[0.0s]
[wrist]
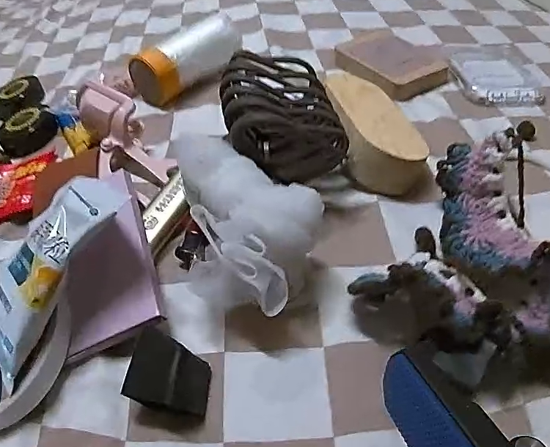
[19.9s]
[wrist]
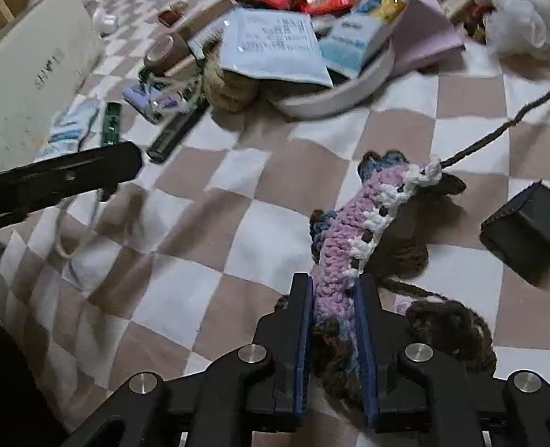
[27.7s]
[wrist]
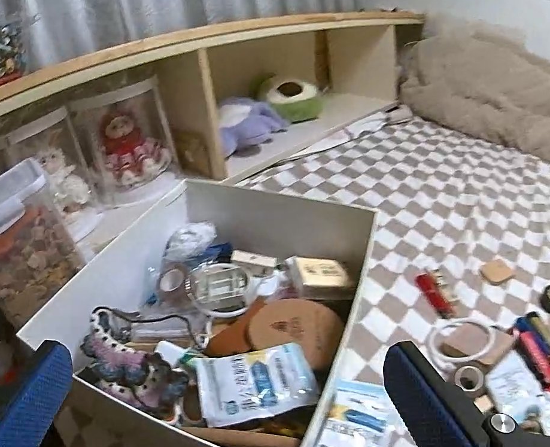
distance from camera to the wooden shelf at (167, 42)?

approx. 50.2 cm

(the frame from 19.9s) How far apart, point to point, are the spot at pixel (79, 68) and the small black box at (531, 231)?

approx. 45.5 cm

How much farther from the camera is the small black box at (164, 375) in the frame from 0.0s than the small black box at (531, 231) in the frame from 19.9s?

5.1 cm

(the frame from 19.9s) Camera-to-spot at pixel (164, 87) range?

approx. 27.9 cm

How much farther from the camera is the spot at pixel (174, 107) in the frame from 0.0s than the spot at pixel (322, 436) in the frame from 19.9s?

20.3 cm

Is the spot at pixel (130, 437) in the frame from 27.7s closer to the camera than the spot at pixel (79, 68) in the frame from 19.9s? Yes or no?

yes

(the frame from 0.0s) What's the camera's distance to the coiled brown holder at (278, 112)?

approx. 20.3 cm

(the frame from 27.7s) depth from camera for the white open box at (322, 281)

approx. 41.2 cm

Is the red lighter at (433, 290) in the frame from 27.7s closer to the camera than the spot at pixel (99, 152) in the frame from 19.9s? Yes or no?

no

